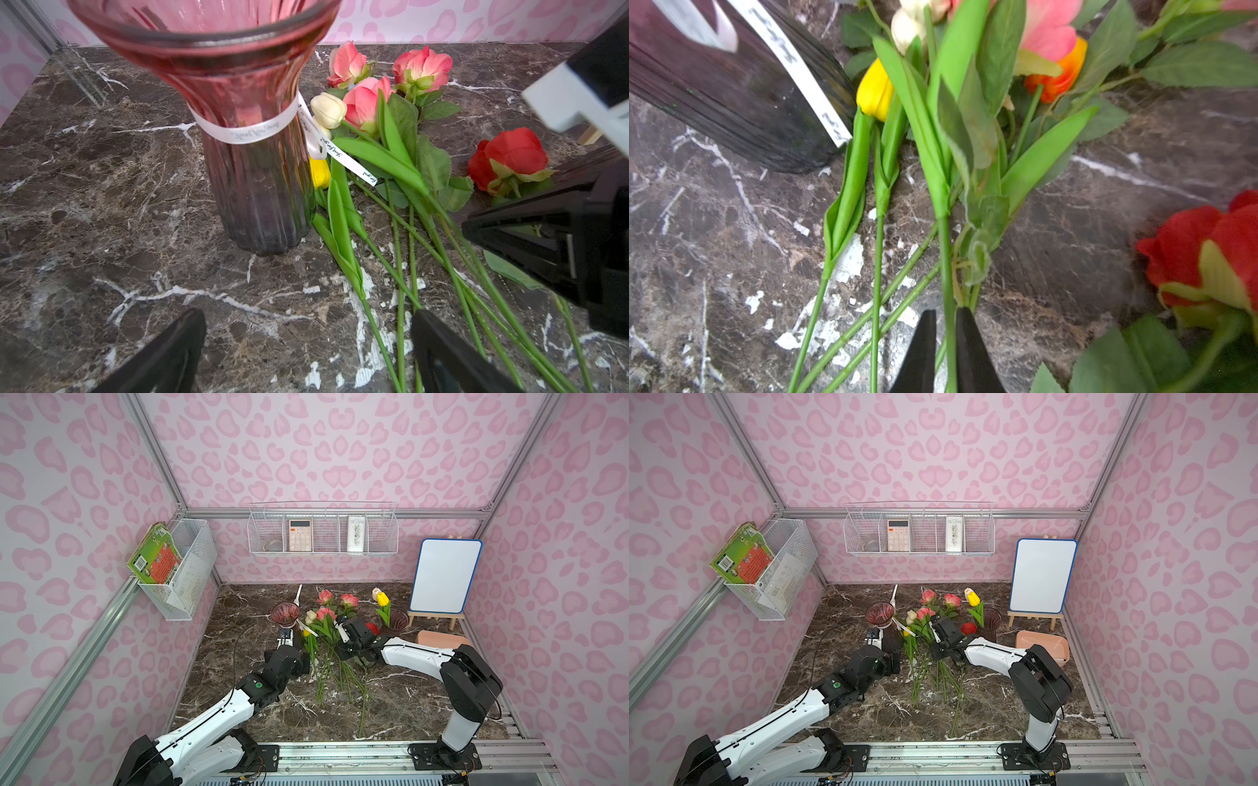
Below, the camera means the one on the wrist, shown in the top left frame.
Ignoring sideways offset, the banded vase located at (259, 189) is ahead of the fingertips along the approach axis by 3 in.
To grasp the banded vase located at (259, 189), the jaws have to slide left.
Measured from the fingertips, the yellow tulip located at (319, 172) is 7 in away.
